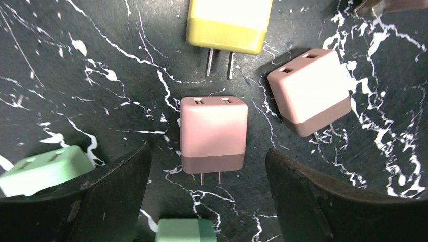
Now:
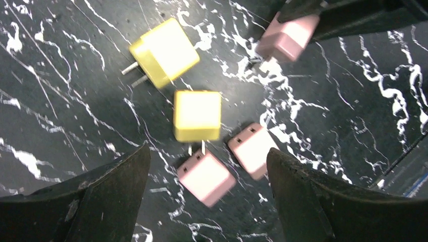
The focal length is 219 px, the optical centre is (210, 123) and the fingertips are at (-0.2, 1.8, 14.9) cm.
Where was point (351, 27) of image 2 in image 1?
out of view
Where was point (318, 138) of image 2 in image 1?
[397, 94]
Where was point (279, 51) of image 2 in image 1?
out of view
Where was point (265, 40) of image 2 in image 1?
out of view
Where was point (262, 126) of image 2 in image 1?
[328, 50]
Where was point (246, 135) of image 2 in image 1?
[300, 64]
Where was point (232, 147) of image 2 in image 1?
[276, 79]
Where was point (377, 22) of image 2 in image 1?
out of view
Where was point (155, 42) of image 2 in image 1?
out of view
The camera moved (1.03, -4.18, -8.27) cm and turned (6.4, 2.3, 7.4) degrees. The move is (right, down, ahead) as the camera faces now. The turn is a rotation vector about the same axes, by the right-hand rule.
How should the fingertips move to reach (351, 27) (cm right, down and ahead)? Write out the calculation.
In image 1: out of view, so can't triangulate
Depth by eye ≈ 16.7 cm
Right of the camera ≈ 11.0 cm
Down from the camera ≈ -7.4 cm
Offset = (right, down, depth) - fingertips = (11.0, -7.4, 16.7) - (-0.2, 1.8, 14.9) = (11.2, -9.2, 1.8) cm
Between the fingers? no
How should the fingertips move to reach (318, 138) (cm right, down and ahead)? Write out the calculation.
In image 1: (397, 94)
Lens distortion: small
Corrected for the turn = (397, 94) rotated by (-6.4, -2.3, -7.4) degrees = (376, 97)
Disparity in x = 376 - 318 = 58 px
Pixels from centre = 376 - 210 = 166 px
Depth = (focal length × move right - pixels from centre × move ahead) / disparity = (219 × 1.03 - 166 × (-8.27)) / 58 = (225.57 - (-1372.82)) / 58 = 1598.39 / 58 = 27.6 cm
Right of the camera ≈ 13.8 cm
Down from the camera ≈ 1.9 cm
Offset = (right, down, depth) - fingertips = (13.8, 1.9, 27.6) - (-0.2, 1.8, 14.9) = (14.0, 0.1, 12.7) cm
Between the fingers? no
